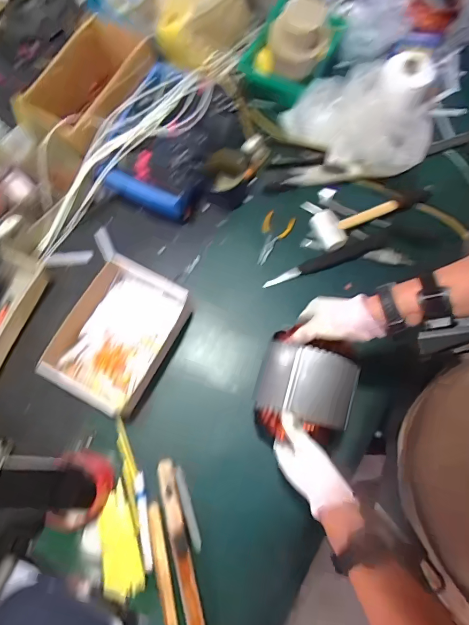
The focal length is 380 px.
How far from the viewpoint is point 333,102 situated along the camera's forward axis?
2.753 ft

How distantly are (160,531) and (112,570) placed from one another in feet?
0.302

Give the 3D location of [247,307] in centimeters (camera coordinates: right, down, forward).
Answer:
(2.7, -1.0, 80.5)

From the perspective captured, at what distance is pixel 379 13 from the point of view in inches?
36.78

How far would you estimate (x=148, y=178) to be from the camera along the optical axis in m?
0.750

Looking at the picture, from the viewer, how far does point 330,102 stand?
839 mm

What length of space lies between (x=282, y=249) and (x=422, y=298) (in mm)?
362

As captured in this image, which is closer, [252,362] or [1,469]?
[1,469]

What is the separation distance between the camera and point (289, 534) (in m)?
0.772

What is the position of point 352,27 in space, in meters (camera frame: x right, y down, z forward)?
(0.272, -0.656, 0.877)

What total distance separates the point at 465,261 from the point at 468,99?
2.285 ft

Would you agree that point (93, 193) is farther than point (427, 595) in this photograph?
Yes

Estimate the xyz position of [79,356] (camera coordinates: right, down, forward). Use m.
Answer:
(-0.288, 0.082, 0.702)

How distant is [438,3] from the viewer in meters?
1.141

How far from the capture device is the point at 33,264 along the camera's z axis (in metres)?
0.742

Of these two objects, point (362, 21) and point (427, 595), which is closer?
point (427, 595)

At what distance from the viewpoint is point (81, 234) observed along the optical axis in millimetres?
809

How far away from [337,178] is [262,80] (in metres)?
0.281

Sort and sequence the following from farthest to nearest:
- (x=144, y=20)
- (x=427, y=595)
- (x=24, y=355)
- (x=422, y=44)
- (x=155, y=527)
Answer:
(x=422, y=44), (x=144, y=20), (x=24, y=355), (x=155, y=527), (x=427, y=595)

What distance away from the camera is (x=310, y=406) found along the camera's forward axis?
611 mm

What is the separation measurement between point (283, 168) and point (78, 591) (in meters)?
0.859

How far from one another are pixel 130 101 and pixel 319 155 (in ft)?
1.330

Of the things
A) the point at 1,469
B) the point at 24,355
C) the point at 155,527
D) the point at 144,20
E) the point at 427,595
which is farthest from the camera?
the point at 144,20
